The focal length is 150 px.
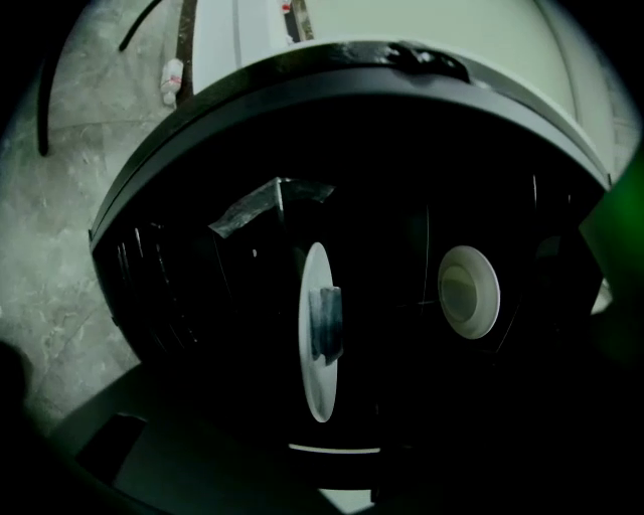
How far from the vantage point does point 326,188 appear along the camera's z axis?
119mm

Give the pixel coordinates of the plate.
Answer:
[315, 378]

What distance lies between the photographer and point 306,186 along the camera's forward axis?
10.7 cm

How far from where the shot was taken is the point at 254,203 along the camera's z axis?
0.093 m

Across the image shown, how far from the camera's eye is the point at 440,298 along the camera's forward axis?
250 mm

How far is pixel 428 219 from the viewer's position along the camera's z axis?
26.5 centimetres

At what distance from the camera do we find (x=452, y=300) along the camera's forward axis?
210mm

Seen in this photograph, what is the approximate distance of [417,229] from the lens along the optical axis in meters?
0.276
